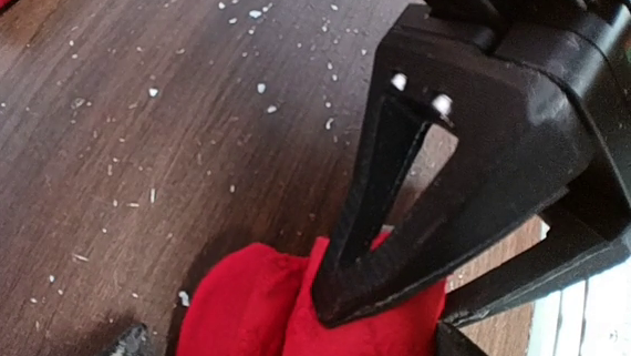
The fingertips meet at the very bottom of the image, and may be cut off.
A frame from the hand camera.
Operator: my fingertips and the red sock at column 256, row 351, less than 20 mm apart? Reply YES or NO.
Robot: YES
